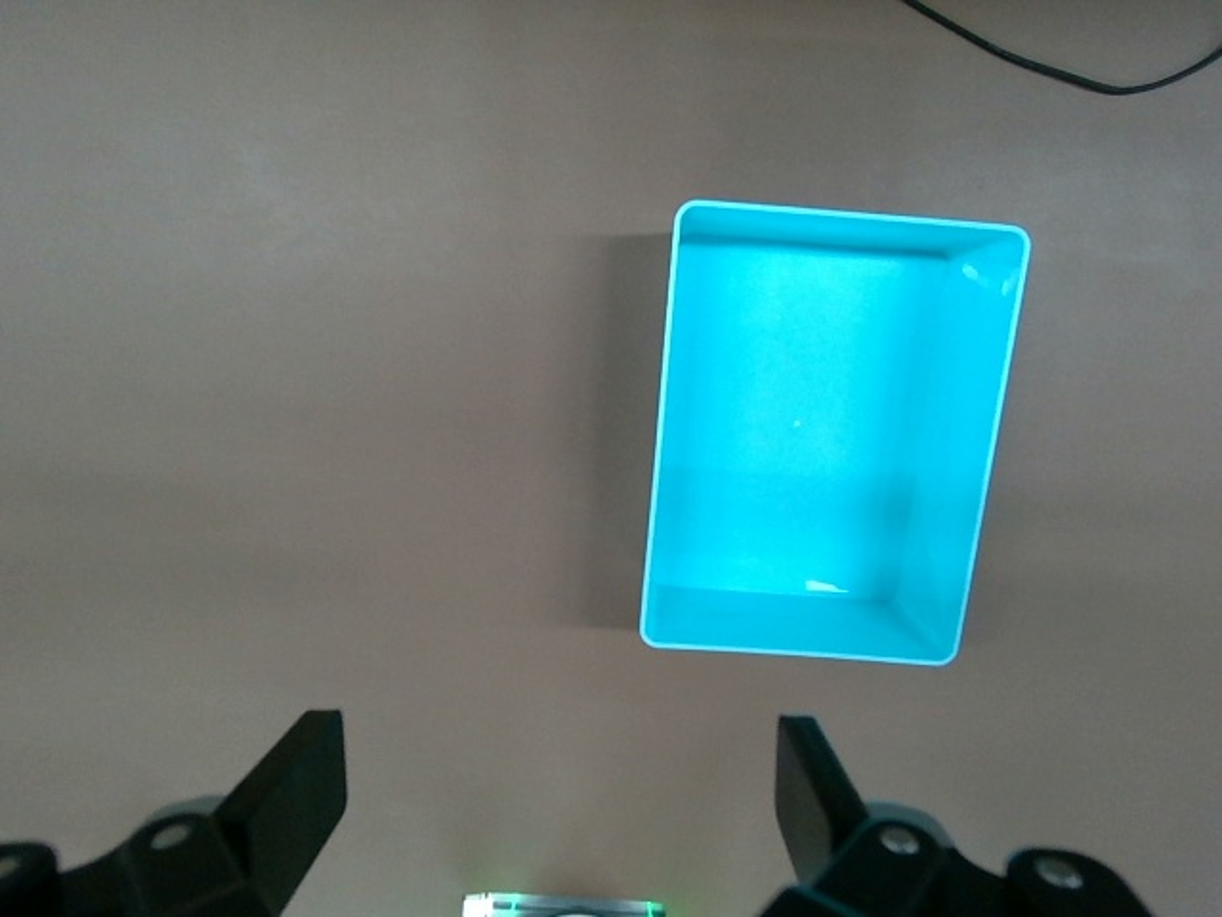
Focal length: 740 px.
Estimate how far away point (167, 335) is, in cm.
60.8
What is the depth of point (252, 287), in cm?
60.0
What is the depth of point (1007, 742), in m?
0.679
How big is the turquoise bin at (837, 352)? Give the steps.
Physical size ≈ 32.2 cm
Opposite edges: (816, 657), (853, 213)
Size in pixels = √((853 - 816)² + (657 - 213)²) = 446 px
